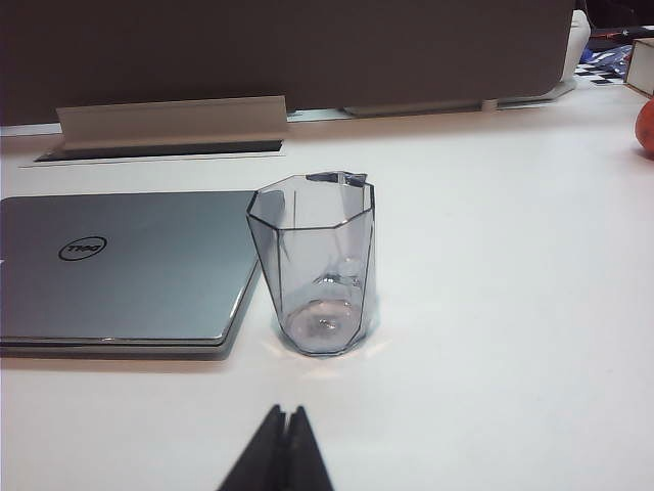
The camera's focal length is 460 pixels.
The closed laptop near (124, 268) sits 15.2 inches from the camera.
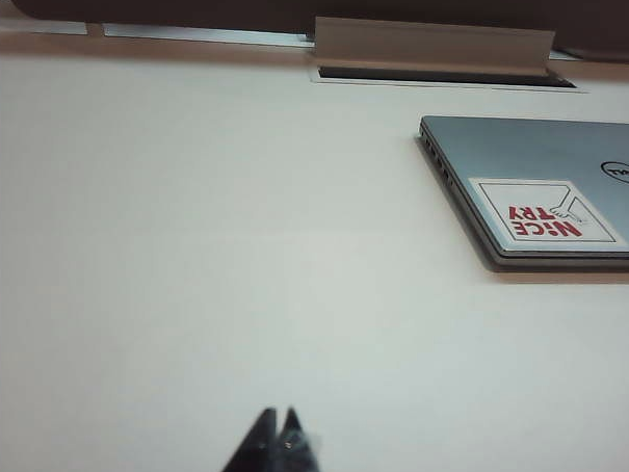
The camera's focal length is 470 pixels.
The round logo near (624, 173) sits 16.4 inches from the camera.
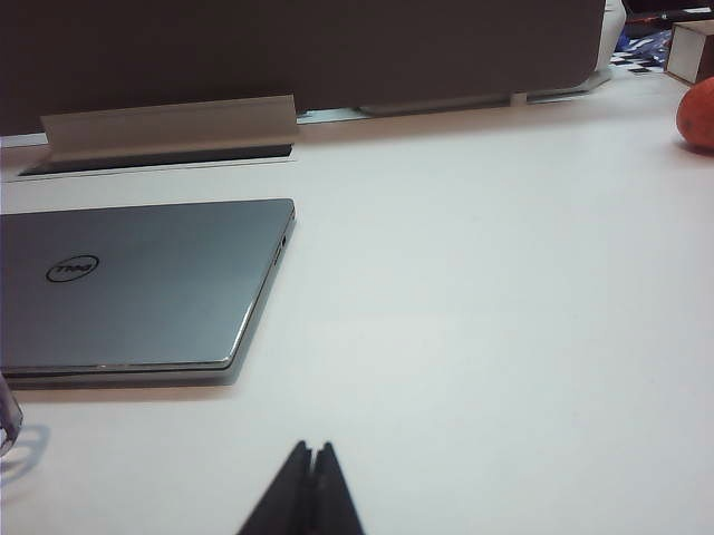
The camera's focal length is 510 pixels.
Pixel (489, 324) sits 13.3 inches from the camera.
